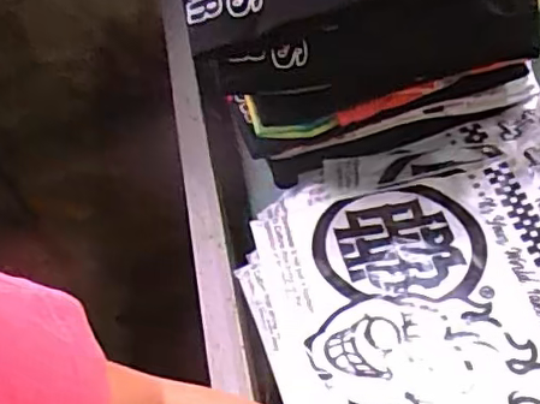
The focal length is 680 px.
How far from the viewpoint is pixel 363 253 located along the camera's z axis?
22.41 inches

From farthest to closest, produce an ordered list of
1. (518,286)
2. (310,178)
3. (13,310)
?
(310,178) > (518,286) > (13,310)

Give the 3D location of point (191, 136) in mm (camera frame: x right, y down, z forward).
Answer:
(-93, -77, 856)

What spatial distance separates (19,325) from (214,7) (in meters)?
0.402

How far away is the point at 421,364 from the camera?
1.594ft

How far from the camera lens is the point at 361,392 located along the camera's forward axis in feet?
1.524

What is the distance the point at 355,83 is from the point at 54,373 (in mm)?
415

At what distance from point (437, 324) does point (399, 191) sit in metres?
0.147

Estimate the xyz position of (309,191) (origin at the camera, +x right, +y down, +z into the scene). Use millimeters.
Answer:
(39, -8, 648)

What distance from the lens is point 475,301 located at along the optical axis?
529 mm

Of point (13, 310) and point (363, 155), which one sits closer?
point (13, 310)

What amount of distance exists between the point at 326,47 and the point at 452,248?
20.9 cm

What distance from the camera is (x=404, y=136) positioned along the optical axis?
2.231 feet

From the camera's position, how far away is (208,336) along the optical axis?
58.9cm

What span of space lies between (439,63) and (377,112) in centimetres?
7.3

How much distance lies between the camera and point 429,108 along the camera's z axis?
26.80 inches

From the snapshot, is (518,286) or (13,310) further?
(518,286)

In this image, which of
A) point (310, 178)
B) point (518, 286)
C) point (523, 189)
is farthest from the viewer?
point (310, 178)

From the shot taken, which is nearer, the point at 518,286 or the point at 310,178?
the point at 518,286

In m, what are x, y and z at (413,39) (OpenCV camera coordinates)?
(0.126, -0.141, 0.607)

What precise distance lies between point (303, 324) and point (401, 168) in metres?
0.204

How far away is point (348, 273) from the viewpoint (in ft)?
1.804

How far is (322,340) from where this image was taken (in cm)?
49.7
